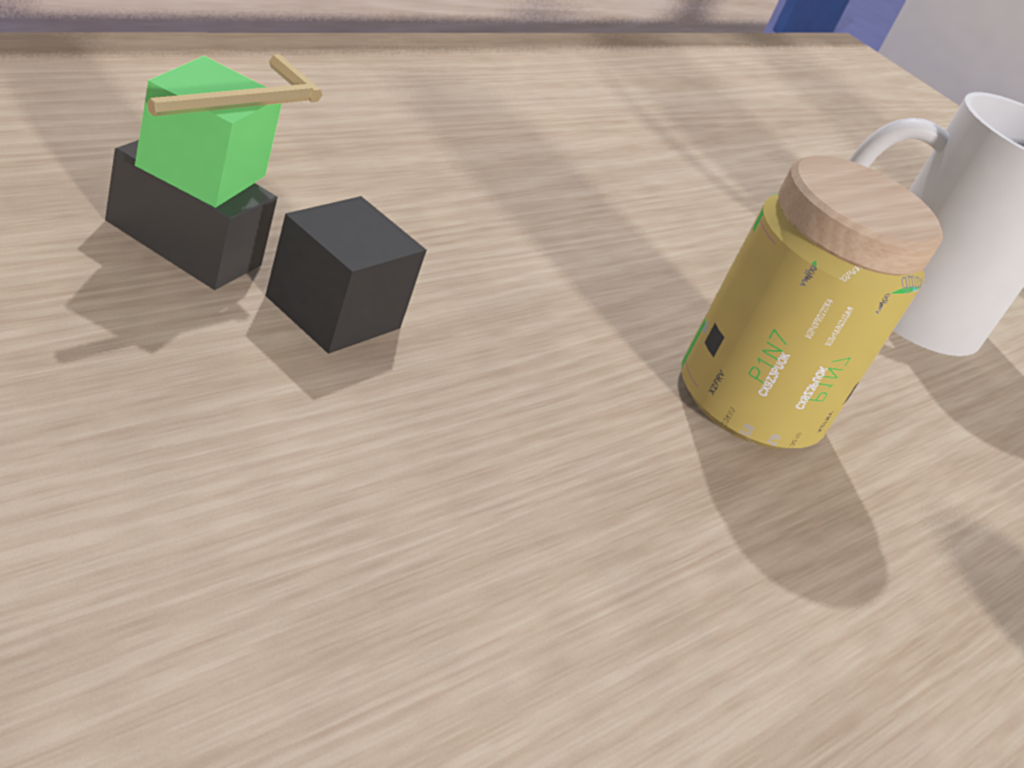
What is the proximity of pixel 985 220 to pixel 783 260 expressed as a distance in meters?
0.174

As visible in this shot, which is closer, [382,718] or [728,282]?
[382,718]

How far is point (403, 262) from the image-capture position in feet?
1.420

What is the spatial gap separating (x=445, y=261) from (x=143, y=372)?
0.158 m

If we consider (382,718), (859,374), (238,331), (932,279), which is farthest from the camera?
(932,279)

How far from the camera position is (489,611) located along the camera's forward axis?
0.363m

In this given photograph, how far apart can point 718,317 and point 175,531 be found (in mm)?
230

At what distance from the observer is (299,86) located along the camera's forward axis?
430 mm

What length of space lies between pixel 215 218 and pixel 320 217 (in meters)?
0.038

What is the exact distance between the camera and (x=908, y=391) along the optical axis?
555 millimetres

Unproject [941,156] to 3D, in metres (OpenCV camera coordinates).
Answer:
(0.208, -0.110, 0.568)

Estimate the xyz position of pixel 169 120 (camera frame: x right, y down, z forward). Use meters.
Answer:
(-0.121, -0.093, 0.413)

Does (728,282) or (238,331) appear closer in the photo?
(238,331)

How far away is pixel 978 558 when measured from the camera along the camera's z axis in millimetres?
469

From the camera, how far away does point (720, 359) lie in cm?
46.6

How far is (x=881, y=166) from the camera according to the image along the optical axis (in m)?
0.777

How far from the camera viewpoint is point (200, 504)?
0.358 metres
